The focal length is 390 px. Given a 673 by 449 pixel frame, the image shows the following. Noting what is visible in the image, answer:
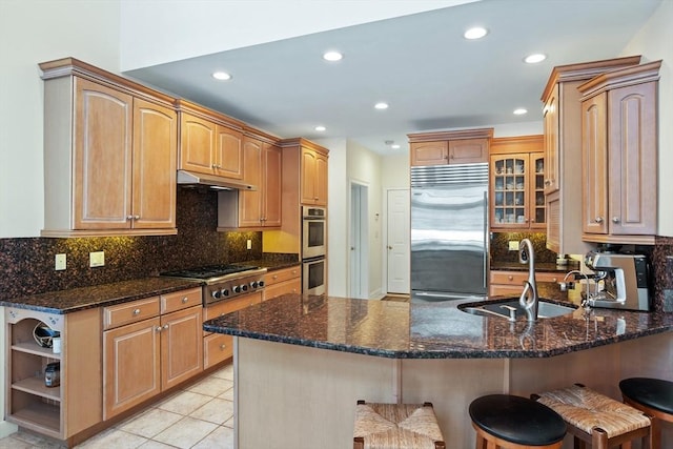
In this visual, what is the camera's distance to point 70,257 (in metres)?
2.83

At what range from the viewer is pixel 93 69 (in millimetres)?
2607

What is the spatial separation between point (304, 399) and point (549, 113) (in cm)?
254

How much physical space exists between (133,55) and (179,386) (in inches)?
106

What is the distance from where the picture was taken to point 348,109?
13.6 ft

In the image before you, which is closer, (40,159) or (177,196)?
(40,159)

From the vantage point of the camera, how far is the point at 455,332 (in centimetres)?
177

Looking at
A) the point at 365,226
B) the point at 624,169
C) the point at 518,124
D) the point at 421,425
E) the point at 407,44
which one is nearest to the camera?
the point at 421,425

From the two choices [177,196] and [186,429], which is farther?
[177,196]

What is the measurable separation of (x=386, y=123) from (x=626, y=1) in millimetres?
2734

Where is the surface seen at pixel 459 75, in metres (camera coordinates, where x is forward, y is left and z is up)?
(3.17, -1.00, 1.22)

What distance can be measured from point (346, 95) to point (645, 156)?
237 centimetres

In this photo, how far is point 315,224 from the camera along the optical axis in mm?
5152

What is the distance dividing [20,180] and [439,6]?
9.25 ft

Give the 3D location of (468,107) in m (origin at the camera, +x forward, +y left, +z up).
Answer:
(4.03, -1.37, 1.21)

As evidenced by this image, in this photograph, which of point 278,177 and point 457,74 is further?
point 278,177

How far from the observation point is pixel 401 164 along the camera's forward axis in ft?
23.6

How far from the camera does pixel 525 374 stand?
1853mm

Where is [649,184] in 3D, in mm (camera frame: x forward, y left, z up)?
(2160, -1742, 223)

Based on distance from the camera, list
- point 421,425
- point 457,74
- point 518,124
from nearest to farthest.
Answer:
point 421,425, point 457,74, point 518,124

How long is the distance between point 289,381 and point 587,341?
4.48 ft

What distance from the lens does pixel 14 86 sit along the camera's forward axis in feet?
8.18

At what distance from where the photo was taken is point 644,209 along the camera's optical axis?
85.5 inches
